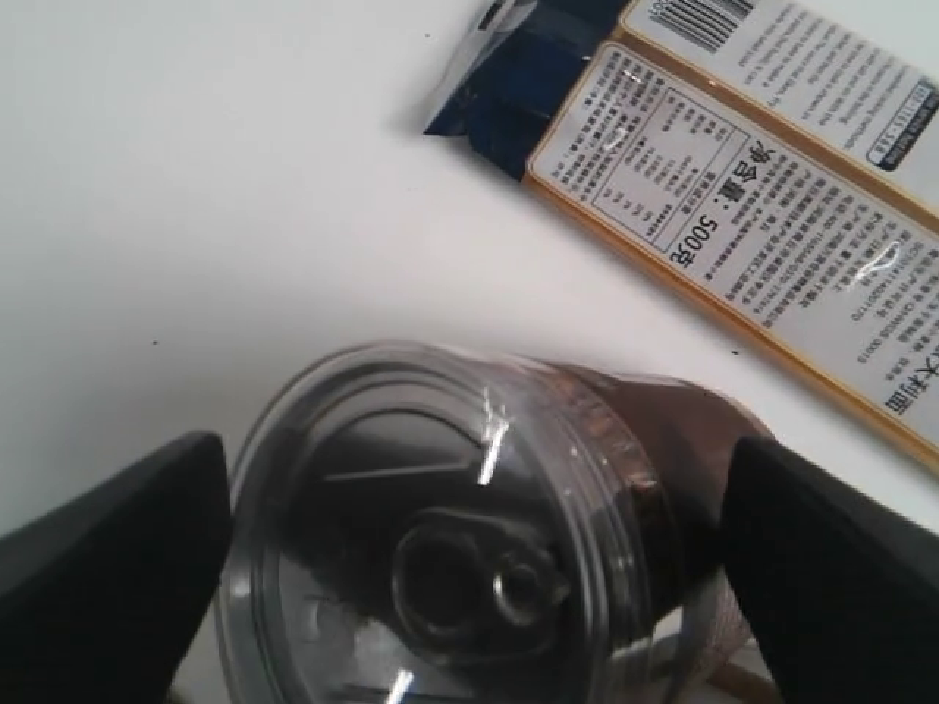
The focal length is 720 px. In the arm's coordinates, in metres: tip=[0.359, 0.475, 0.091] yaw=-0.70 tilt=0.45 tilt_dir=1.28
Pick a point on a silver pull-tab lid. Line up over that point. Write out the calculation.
Silver pull-tab lid: at (442, 574)
Where the gripper would land: (477, 526)
Error right in the image ≈ -0.003 m
Error up in the image ≈ -0.004 m
Image right, in the arm's axes = (cos(yaw), sin(yaw)) = (cos(-0.70), sin(-0.70)) = (0.765, -0.644)
Image up, in the arm's axes = (-sin(yaw), cos(yaw)) = (0.644, 0.765)
Move = error right × image right + error up × image up = -0.003 × (0.765, -0.644) + (-0.004) × (0.644, 0.765) = (-0.005, -0.001) m
Target = tip + move = (0.359, 0.475) + (-0.005, -0.001) = (0.354, 0.474) m
Length of the move = √((-0.005)² + (-0.001)²) = 0.005 m
Lined up to begin with (within 0.02 m)? 0.005 < 0.02, so yes
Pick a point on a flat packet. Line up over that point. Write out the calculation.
Flat packet: at (734, 192)
Where the gripper would land: (477, 526)
Error right in the image ≈ 0.056 m
Error up in the image ≈ 0.076 m
Image right, in the arm's axes = (cos(yaw), sin(yaw)) = (cos(-0.70), sin(-0.70)) = (0.765, -0.644)
Image up, in the arm's axes = (-sin(yaw), cos(yaw)) = (0.644, 0.765)
Move = error right × image right + error up × image up = 0.056 × (0.765, -0.644) + 0.076 × (0.644, 0.765) = (0.092, 0.022) m
Target = tip + move = (0.359, 0.475) + (0.092, 0.022) = (0.451, 0.497) m
Length of the move = √(0.092² + 0.022²) = 0.095 m
Lined up to begin with (within 0.02 m)? 0.095 ≥ 0.02, so no
